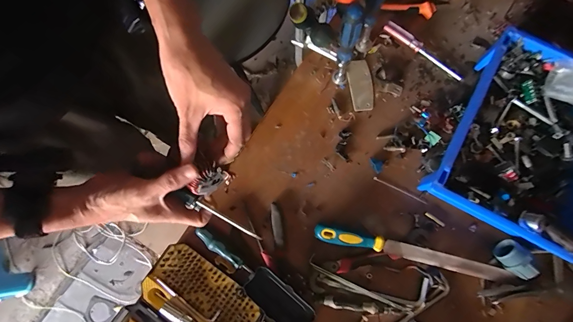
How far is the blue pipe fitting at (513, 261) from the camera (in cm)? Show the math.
Endpoints: (496, 244), (538, 275)
Physical span ≈ 8.0 cm
Span in pixels = √((538 − 496)² + (275 − 244)²) = 52 px
Focal length ≈ 310 px
Depth = focal length × physical span / span in pixels = 310 × 8.0 / 52 = 47.7 cm
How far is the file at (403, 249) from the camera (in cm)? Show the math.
Endpoints: (314, 230), (516, 277)
Physical span ≈ 32.8 cm
Span in pixels = √((516 − 314)² + (277 − 230)²) = 207 px
Depth = focal length × physical span / span in pixels = 310 × 32.8 / 207 = 49.1 cm
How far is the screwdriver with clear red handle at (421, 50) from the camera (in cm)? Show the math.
Endpoints: (384, 25), (462, 77)
Physical span ≈ 17.5 cm
Span in pixels = √((462 − 384)² + (77 − 25)²) = 94 px
Depth = focal length × physical span / span in pixels = 310 × 17.5 / 94 = 57.7 cm
